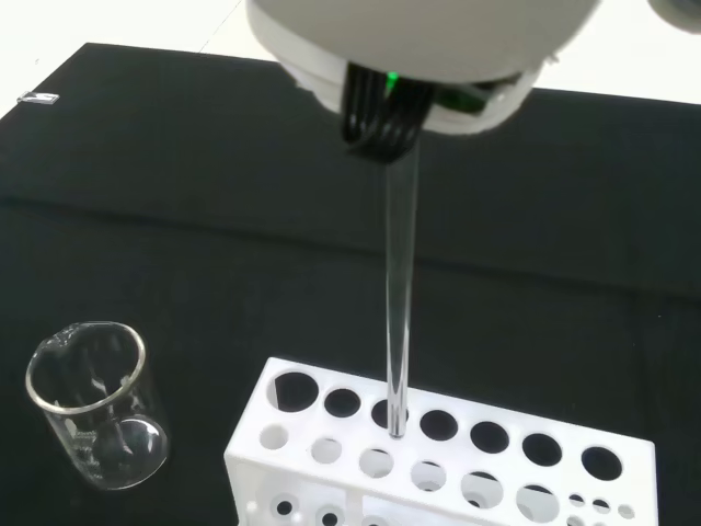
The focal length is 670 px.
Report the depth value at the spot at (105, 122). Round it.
I'd say 77 centimeters.

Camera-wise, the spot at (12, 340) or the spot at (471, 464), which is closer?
It looks like the spot at (471, 464) is nearer.

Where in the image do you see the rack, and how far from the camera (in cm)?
(438, 466), 38 centimeters

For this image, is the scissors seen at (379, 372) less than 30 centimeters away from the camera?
I'd need a view that shows the scissors, and this one doesn't.

